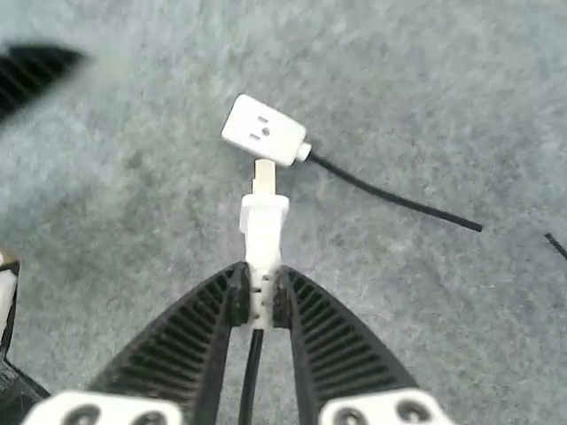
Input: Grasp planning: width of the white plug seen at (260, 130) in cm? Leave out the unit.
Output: 3.2
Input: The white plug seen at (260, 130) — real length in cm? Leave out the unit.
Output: 5.7
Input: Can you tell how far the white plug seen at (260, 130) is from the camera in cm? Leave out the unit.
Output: 25.5
